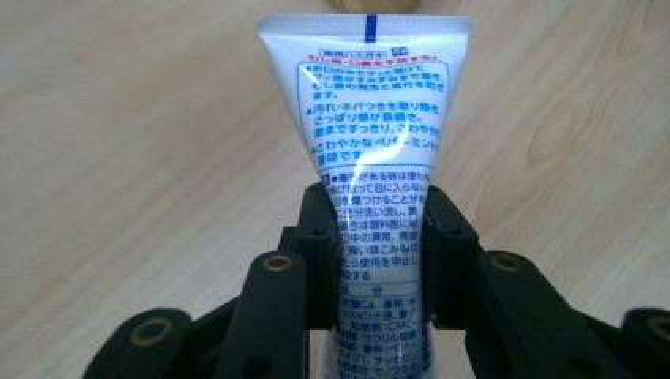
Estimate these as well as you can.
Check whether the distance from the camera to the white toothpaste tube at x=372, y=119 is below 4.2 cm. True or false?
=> false
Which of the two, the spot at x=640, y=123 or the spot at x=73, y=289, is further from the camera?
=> The spot at x=640, y=123.
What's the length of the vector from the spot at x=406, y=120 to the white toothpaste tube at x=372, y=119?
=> 0.9 cm or so.
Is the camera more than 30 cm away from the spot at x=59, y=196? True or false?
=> false
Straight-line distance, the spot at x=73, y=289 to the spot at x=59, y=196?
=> It comes to 4.8 cm.
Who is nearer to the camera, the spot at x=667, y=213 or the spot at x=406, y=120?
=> Should be the spot at x=406, y=120.
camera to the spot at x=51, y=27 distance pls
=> 19.5 cm or so.
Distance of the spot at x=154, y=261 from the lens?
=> 16.5 cm from the camera.
